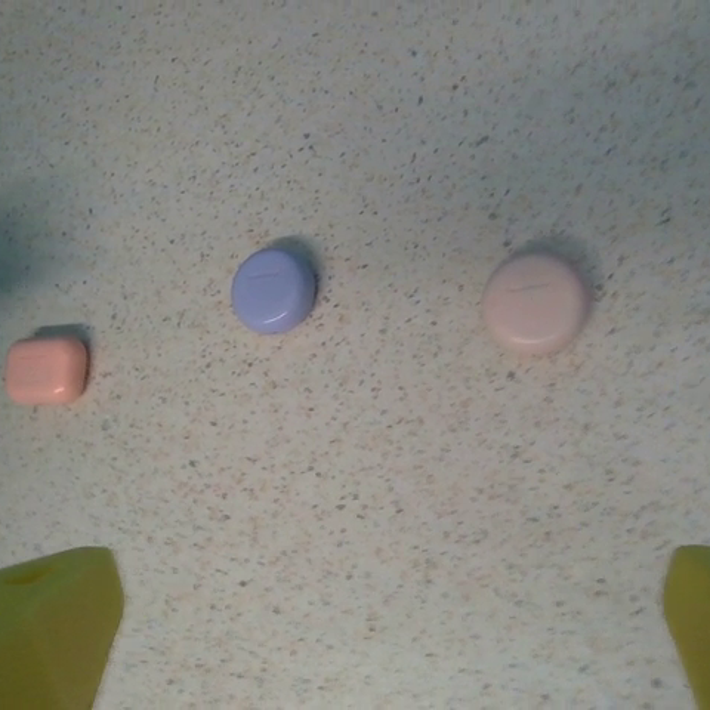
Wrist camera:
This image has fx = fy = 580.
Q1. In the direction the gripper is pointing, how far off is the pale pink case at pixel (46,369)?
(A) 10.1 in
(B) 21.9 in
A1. A

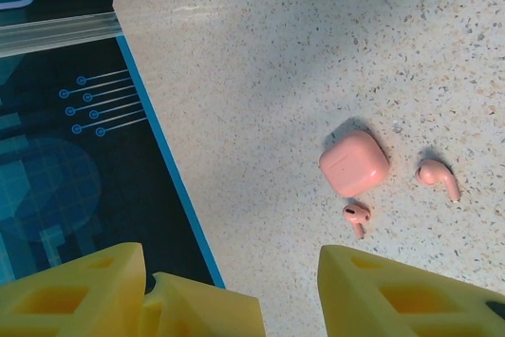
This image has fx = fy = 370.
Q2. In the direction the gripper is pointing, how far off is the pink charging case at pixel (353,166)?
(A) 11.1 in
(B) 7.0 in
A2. B

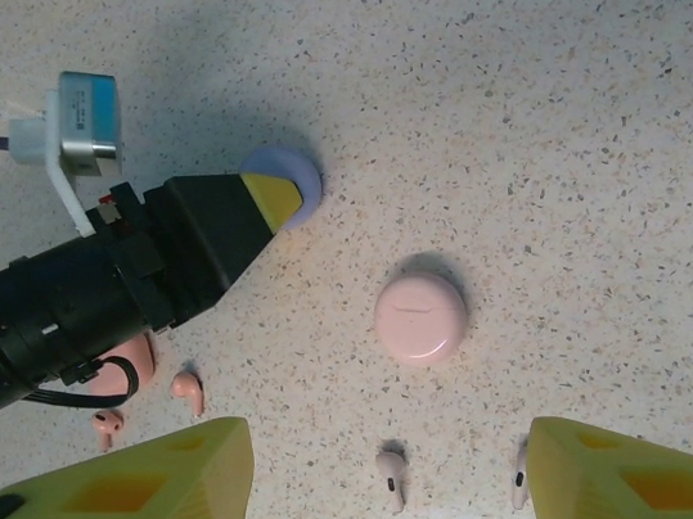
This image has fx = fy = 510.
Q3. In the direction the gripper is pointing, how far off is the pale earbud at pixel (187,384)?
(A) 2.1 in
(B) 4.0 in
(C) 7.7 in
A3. C

